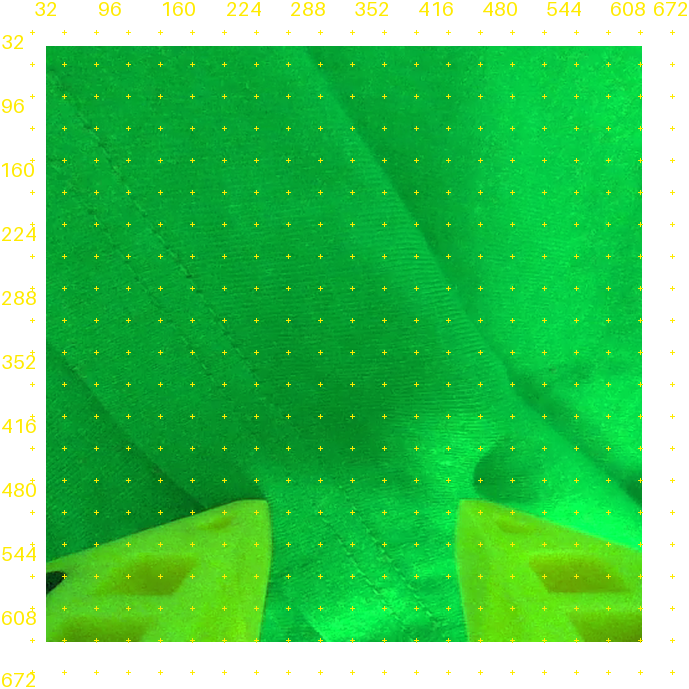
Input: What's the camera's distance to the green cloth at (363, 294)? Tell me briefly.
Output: About 8.3 centimetres.
